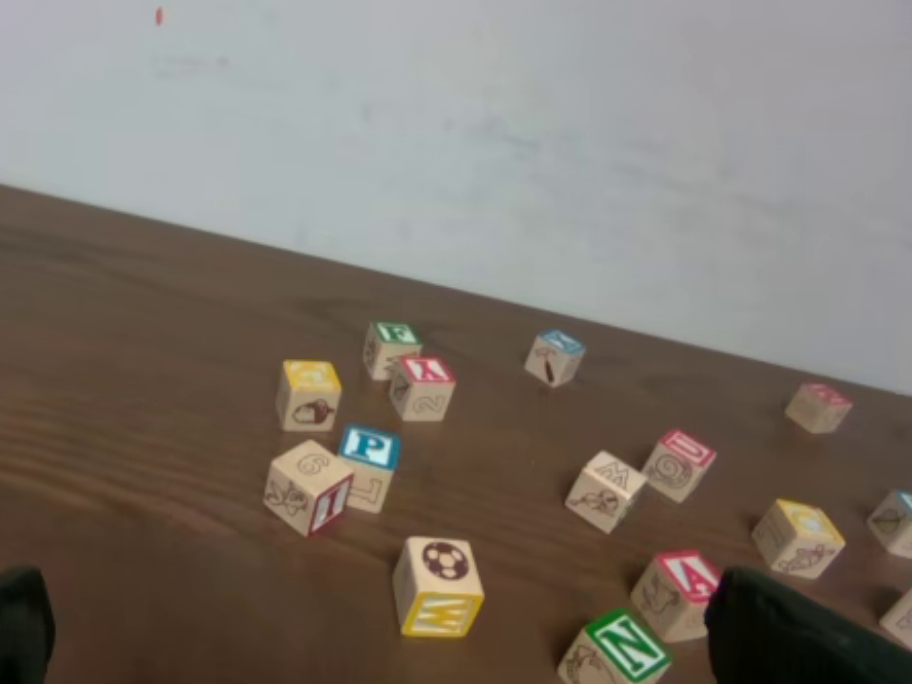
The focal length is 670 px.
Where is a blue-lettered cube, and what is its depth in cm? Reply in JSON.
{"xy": [372, 448], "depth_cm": 34.4}
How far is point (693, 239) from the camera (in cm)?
59.3
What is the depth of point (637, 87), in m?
0.529
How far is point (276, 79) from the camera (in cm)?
53.4
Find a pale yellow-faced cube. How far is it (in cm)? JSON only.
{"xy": [795, 535], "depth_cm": 37.0}
